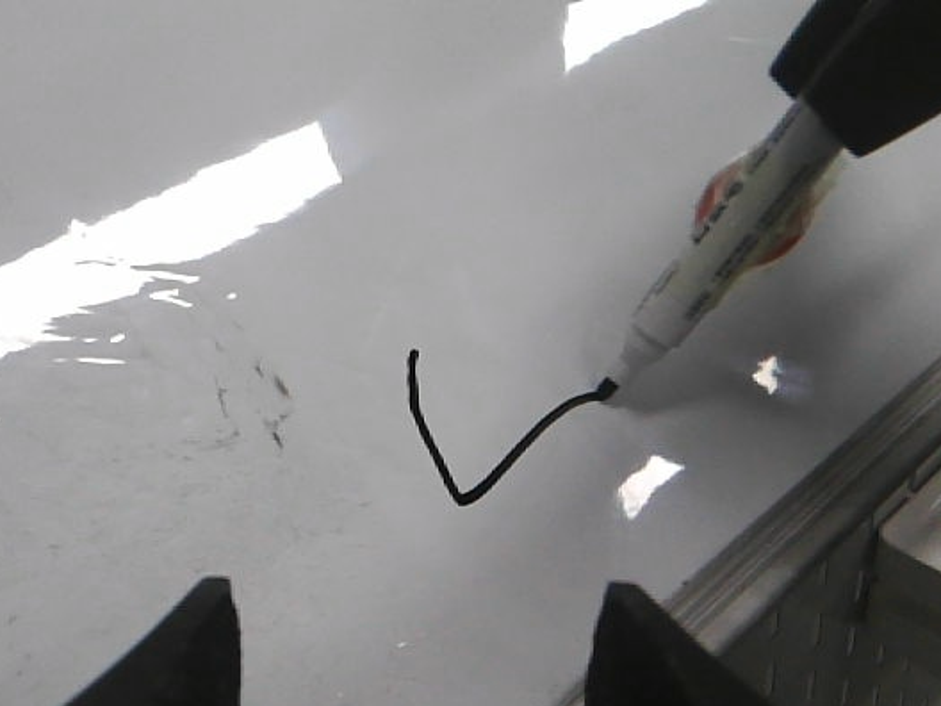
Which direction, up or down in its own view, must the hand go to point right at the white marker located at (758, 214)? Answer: up
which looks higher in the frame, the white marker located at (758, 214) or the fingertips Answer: the white marker located at (758, 214)
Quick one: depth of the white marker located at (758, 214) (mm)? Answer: 218mm
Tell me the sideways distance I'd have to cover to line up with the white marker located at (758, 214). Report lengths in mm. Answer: right 86mm
